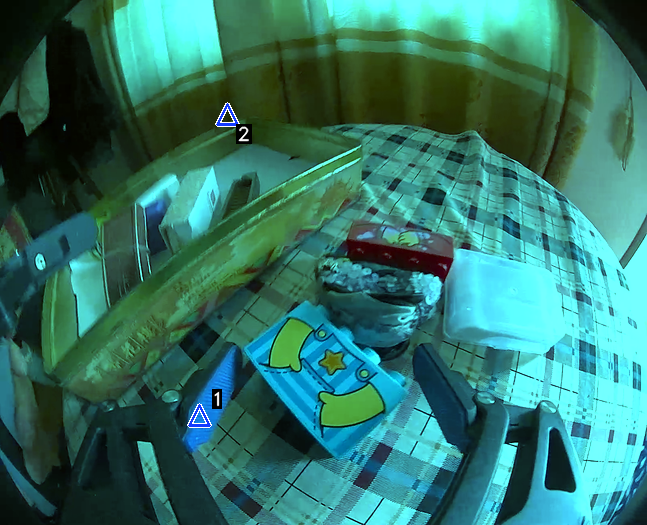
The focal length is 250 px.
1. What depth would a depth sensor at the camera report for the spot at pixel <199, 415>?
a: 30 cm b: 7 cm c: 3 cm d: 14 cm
b
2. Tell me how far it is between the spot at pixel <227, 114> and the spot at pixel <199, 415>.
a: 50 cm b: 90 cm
b
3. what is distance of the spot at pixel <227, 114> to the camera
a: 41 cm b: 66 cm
b
